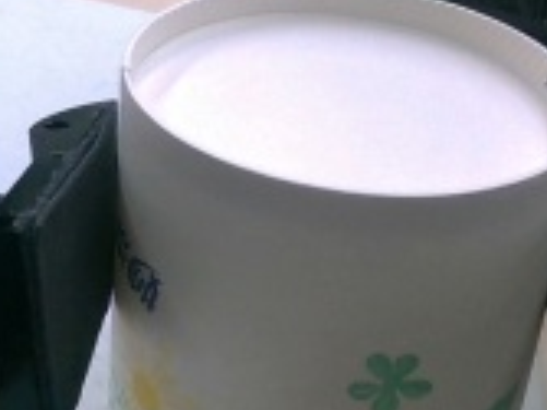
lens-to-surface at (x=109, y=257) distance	10 cm.
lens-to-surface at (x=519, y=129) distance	9 cm.
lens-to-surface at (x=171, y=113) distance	9 cm.
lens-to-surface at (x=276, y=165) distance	8 cm.
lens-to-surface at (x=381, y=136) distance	9 cm.
